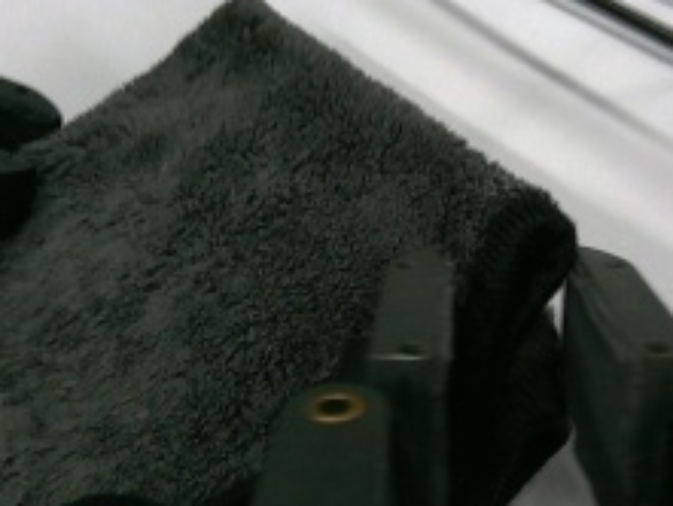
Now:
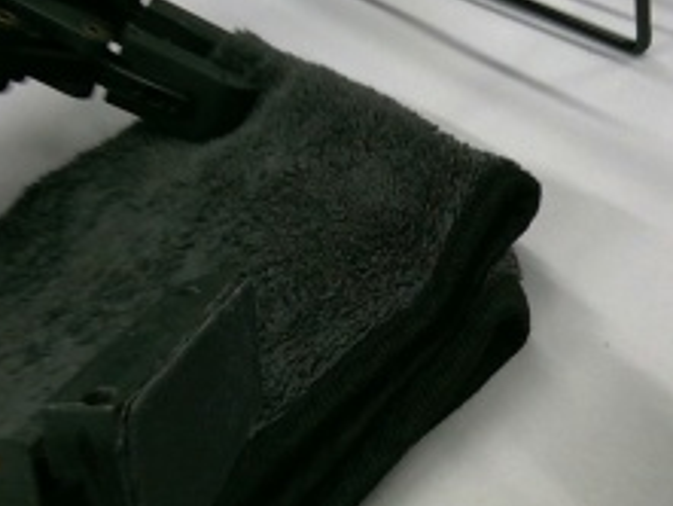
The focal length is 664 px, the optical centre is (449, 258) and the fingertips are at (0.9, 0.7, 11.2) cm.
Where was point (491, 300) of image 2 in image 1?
[518, 407]
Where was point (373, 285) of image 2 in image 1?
[377, 365]
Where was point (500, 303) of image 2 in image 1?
[529, 412]
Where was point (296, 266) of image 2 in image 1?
[284, 330]
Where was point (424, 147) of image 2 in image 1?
[441, 173]
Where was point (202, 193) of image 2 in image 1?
[175, 216]
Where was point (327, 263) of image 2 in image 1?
[323, 329]
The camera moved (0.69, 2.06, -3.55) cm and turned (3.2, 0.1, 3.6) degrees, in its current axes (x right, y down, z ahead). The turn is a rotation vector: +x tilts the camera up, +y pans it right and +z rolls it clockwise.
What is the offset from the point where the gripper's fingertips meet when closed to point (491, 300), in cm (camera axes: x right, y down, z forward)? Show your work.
Same point in image 1: (518, 407)
Lens distortion: small
Without the rotation = (518, 407) rotated by (-3.2, -0.1, -3.6) degrees = (528, 442)
Parallax in y = 442 - 300 = 142 px
Pixels from centre = 442 - 258 = 184 px
Depth = (focal length · move down - pixels from centre · move ahead) / parallax = (664 · 2.06 - 184 · (-3.55)) / 142 = (1367.84 - (-653.2)) / 142 = 2021.04 / 142 = 14.2 cm
Right of the camera = (x - centre x) · depth / focal length = (491 - 449) · 14.2 / 664 = 0.9 cm
Down from the camera = (y - centre y) · depth / focal length = (300 - 258) · 14.2 / 664 = 0.9 cm
Offset = (right, down, depth) - fingertips = (0.9, 0.9, 14.2) - (0.9, 0.7, 11.2) = (0.0, 0.2, 3.0) cm
Between the fingers? no
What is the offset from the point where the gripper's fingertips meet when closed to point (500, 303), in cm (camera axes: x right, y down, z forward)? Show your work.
Same point in image 1: (529, 412)
Lens distortion: small
Without the rotation = (529, 412) rotated by (-3.2, -0.1, -3.6) degrees = (540, 446)
Parallax in y = 446 - 303 = 143 px
Pixels from centre = 446 - 258 = 188 px
Depth = (focal length · move down - pixels from centre · move ahead) / parallax = (664 · 2.06 - 188 · (-3.55)) / 143 = (1367.84 - (-667.4)) / 143 = 2035.24 / 143 = 14.2 cm
Right of the camera = (x - centre x) · depth / focal length = (500 - 449) · 14.2 / 664 = 1.1 cm
Down from the camera = (y - centre y) · depth / focal length = (303 - 258) · 14.2 / 664 = 1.0 cm
Offset = (right, down, depth) - fingertips = (1.1, 1.0, 14.2) - (0.9, 0.7, 11.2) = (0.2, 0.3, 3.0) cm
Between the fingers? no
